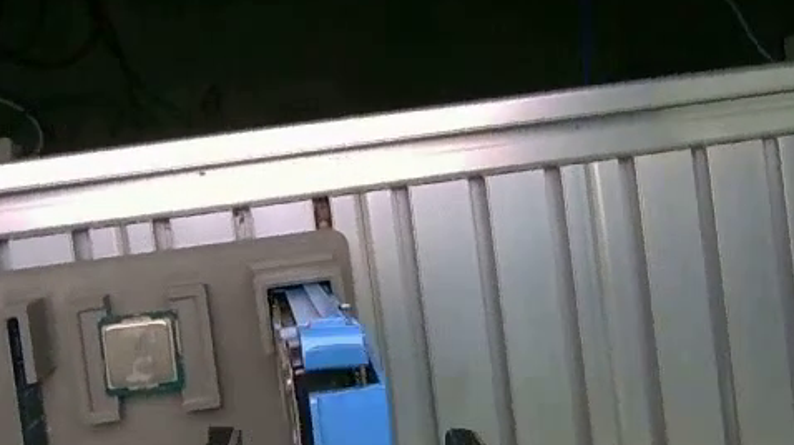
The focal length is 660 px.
Sweeping sideways from the photo's centre, which direction gets you to the square silver processor chip at <142, 361> before you hit the edge, right or left?

Left.

To centre the square silver processor chip at <142, 361> in the frame, would a right or left pan of the camera help?

Left.

